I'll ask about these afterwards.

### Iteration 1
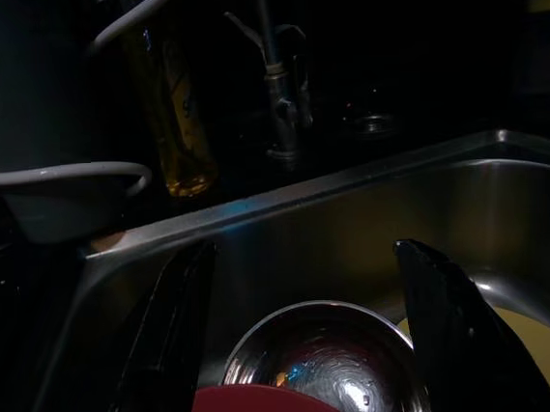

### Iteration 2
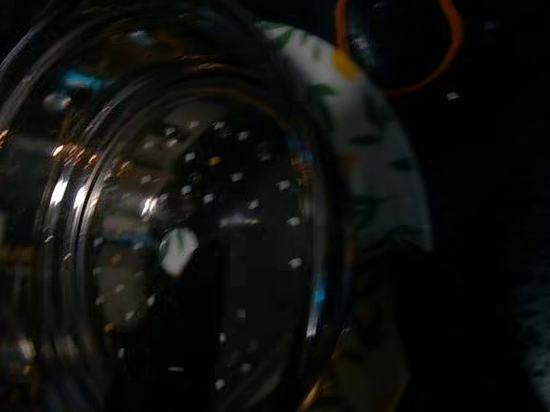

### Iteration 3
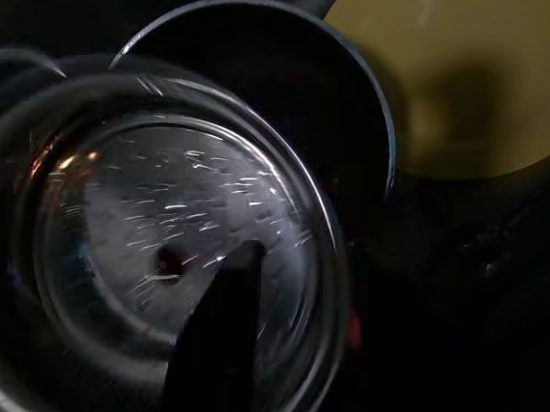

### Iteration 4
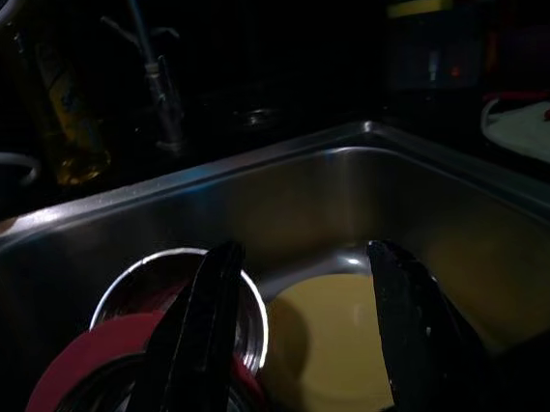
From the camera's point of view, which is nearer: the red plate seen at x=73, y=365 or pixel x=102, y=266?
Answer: the red plate seen at x=73, y=365
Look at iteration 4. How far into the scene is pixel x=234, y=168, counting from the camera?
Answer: roughly 48.4 cm
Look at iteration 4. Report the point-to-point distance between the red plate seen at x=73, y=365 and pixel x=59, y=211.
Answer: roughly 20.1 cm
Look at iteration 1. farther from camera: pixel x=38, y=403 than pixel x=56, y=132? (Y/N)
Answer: N
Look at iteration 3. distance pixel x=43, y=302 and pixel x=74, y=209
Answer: roughly 4.2 cm
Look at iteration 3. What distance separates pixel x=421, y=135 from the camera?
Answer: roughly 31.9 cm
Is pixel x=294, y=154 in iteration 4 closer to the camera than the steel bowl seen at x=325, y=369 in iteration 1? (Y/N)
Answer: N
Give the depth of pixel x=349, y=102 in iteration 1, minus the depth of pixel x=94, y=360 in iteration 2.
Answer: 34.7 cm
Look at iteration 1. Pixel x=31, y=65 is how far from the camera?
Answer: roughly 31.3 cm
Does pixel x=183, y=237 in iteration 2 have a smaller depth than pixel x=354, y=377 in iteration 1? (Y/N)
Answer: Y
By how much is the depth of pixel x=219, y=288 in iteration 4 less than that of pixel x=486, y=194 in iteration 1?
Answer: 35.2 cm
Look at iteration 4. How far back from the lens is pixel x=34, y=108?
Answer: roughly 41.9 cm
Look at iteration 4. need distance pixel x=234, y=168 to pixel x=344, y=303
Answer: roughly 21.8 cm
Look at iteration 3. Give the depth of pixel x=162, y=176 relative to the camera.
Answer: roughly 16.2 cm
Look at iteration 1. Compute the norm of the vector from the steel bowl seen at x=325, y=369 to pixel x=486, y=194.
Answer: roughly 26.7 cm
